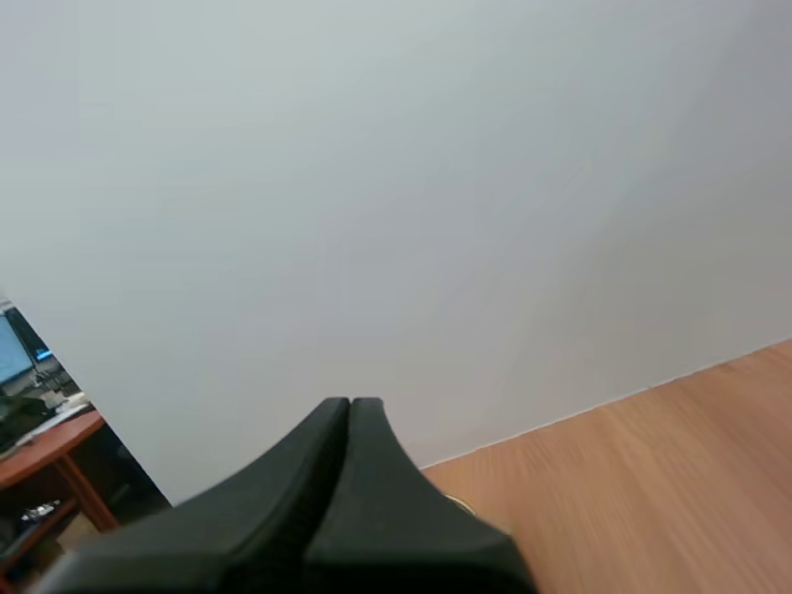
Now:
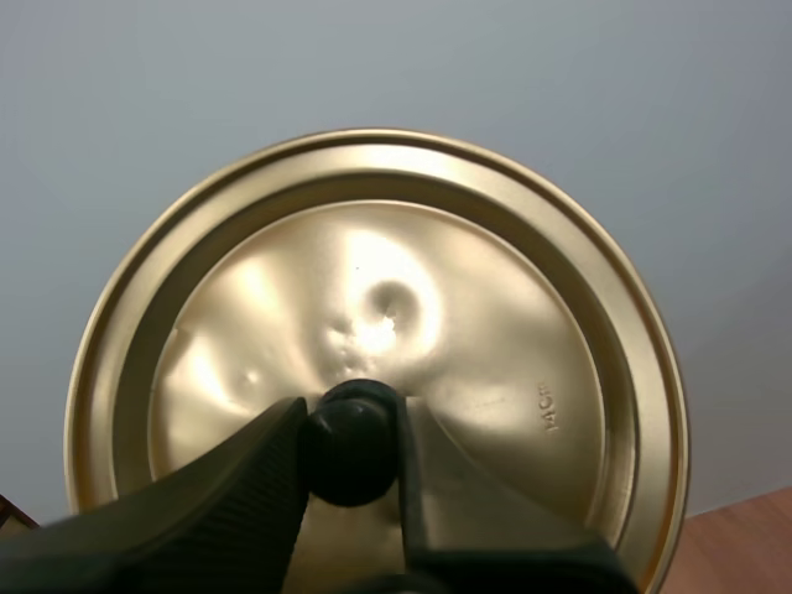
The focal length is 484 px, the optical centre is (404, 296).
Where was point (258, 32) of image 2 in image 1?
out of view
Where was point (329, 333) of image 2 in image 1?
out of view
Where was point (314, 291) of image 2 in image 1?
out of view
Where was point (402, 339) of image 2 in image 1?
out of view
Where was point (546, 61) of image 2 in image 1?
out of view
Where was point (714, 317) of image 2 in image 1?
[665, 112]
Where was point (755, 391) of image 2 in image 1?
[730, 207]
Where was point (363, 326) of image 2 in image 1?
out of view
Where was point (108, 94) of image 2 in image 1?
out of view
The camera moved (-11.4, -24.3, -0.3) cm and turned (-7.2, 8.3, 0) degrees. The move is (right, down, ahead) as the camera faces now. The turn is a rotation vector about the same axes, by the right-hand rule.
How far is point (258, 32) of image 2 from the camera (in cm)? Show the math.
In image 1: out of view, so can't triangulate
Estimated depth ≈ 31.9 cm
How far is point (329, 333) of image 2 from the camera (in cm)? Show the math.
In image 1: out of view, so can't triangulate
Estimated depth ≈ 15.1 cm
